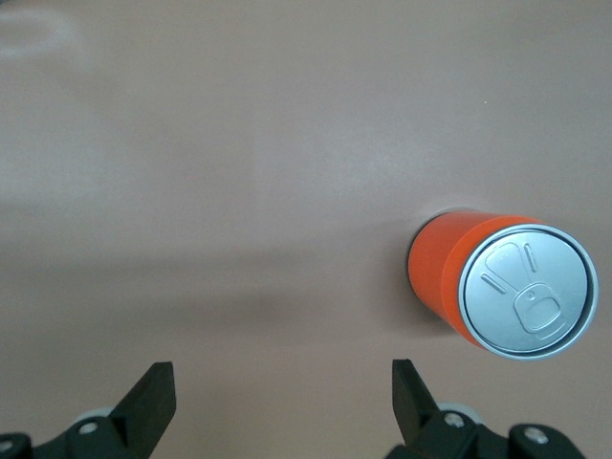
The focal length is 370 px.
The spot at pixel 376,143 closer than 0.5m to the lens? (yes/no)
No.
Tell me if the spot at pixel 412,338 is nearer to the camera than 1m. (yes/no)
Yes.
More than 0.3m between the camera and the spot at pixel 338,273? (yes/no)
Yes.
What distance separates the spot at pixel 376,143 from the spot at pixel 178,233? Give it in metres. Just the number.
0.369
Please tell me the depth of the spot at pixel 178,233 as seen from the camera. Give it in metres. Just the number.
0.635
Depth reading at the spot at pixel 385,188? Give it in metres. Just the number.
0.623
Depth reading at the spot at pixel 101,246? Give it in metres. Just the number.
0.638
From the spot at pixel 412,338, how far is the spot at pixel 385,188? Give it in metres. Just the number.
0.267
